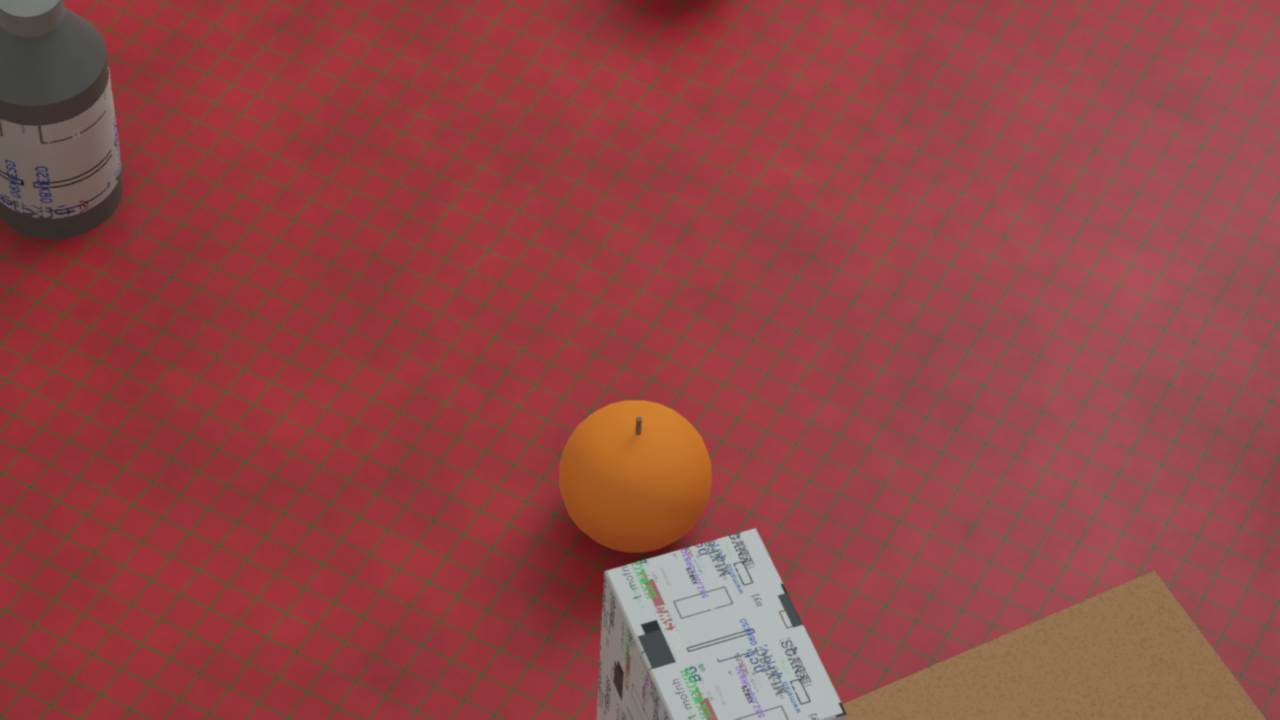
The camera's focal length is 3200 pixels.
Question: Given the spot at 608,509 and the spot at 711,684, return the one farther from the camera.
Answer: the spot at 608,509

Question: What distance is the spot at 241,674 from the camera at?
Answer: 1.4m

Question: Length of the straight line joining the spot at 608,509 and the spot at 637,701?
Answer: 0.2m

Question: Distance to the spot at 773,546 exceeds distance to the spot at 637,701 by how much?
Answer: 0.2m

Question: distance from camera to the spot at 830,701?
Answer: 1.2m

Question: The spot at 637,683 from the spot at 773,546, distance?
Answer: 0.2m

Question: Distance of the spot at 637,683 from the lens?
Answer: 1.2m

